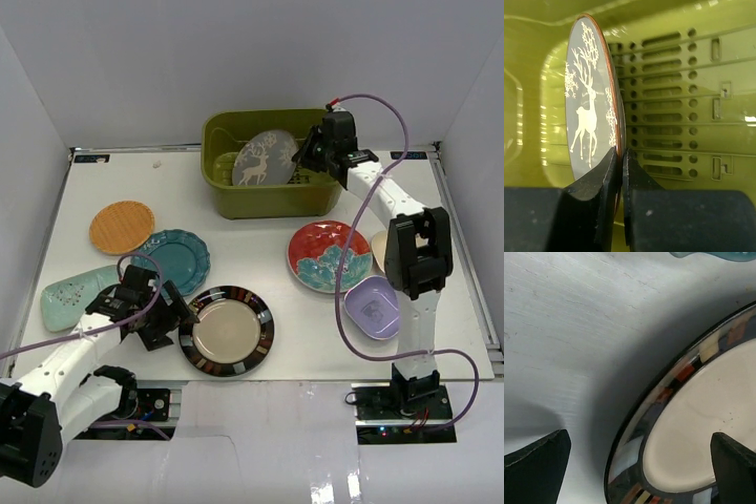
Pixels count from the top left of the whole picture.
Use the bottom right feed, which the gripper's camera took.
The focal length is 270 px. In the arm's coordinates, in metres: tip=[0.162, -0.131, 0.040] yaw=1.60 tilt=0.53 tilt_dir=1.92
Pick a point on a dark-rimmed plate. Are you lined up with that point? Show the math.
Dark-rimmed plate: at (735, 397)
Where the gripper would land: (635, 432)
Error right in the image ≈ 0.090 m
Error up in the image ≈ -0.021 m, ignoring height (the point only appears above the landing spot because of the viewpoint)
Image right, in the arm's axes = (cos(yaw), sin(yaw)) = (cos(1.60), sin(1.60)) = (-0.029, 1.000)
Image up, in the arm's axes = (-sin(yaw), cos(yaw)) = (-1.000, -0.029)
Move = error right · image right + error up · image up = 0.090 · (-0.029, 1.000) + (-0.021) · (-1.000, -0.029) = (0.018, 0.091) m
New position = tip + move = (0.162, -0.131) + (0.018, 0.091) = (0.180, -0.040) m
Length of the move = √(0.018² + 0.091²) = 0.093 m
Lined up (within 0.02 m)? 0.093 ≥ 0.02, so no
